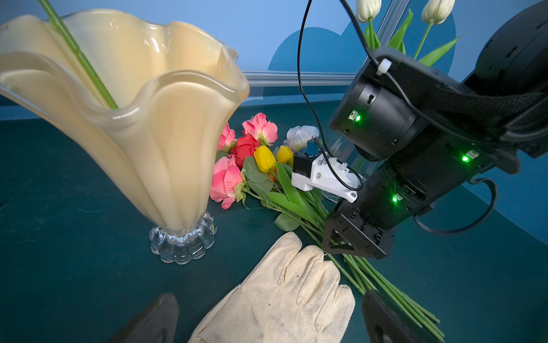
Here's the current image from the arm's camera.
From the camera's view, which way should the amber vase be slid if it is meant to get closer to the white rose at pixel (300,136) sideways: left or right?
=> right
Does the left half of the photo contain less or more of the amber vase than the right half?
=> more
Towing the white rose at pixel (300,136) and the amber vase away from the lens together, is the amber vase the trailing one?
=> yes
